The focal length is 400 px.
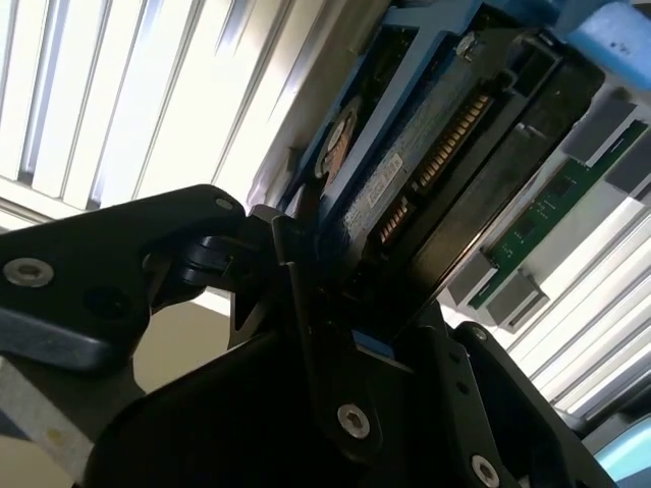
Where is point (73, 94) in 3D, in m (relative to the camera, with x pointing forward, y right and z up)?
(0.219, -0.138, 0.082)

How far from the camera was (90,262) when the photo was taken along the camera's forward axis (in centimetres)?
7.0

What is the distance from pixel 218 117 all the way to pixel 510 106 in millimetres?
182

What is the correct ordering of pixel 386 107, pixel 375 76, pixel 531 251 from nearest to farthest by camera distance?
pixel 386 107, pixel 375 76, pixel 531 251

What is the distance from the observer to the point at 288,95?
22.3cm

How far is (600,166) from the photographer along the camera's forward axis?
21.4cm

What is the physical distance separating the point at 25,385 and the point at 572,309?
13.28 inches

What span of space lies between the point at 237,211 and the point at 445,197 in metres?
0.053

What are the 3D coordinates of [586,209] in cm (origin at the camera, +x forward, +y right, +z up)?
(25.4, 16.6, 2.2)

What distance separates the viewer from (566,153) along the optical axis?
22.9 centimetres

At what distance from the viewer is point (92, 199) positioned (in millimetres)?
251

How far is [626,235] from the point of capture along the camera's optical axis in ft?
0.893

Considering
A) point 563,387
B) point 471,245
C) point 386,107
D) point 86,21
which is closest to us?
point 471,245

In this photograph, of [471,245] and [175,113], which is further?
[175,113]

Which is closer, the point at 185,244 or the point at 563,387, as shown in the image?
the point at 185,244

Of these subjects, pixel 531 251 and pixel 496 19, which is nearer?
pixel 496 19

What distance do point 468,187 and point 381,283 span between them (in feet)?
0.100

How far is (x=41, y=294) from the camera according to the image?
61mm

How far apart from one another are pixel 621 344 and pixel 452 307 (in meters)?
0.156

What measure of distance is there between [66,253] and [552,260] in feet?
0.937

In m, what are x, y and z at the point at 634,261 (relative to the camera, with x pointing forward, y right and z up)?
(0.282, 0.219, -0.012)

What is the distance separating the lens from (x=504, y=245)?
0.253 m

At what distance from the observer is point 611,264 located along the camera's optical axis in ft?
0.929
